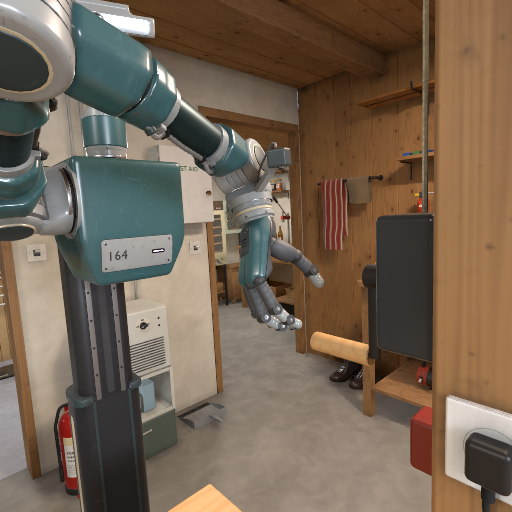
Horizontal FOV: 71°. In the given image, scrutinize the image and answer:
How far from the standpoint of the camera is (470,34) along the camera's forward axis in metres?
0.310

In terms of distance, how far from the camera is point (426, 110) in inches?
15.64

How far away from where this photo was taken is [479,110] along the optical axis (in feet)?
1.021

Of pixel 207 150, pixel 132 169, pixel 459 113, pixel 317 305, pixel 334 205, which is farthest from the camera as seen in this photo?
pixel 317 305

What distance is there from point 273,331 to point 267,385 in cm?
123.8

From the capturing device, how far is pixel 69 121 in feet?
6.087

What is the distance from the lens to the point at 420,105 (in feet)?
7.664

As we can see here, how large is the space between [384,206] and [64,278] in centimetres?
231.2

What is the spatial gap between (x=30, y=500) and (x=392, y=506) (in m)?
1.663

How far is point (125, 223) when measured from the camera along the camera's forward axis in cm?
62.9

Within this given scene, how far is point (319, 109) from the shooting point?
114.40 inches

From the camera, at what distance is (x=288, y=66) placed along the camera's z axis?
2.568m

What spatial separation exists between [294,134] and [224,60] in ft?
2.865

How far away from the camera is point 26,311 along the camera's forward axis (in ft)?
5.846

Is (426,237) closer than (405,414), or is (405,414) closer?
(426,237)

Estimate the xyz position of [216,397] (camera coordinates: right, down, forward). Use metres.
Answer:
(-0.282, 1.011, 2.568)

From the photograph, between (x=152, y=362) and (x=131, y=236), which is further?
(x=152, y=362)

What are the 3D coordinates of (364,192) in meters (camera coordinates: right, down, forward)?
(0.778, -0.455, 2.578)

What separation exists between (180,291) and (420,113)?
1.954m

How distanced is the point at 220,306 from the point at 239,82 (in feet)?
10.573

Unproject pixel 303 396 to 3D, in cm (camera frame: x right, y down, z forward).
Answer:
(33.3, 98.6, 252.1)

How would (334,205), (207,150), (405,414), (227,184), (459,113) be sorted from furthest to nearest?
1. (334,205)
2. (405,414)
3. (227,184)
4. (207,150)
5. (459,113)
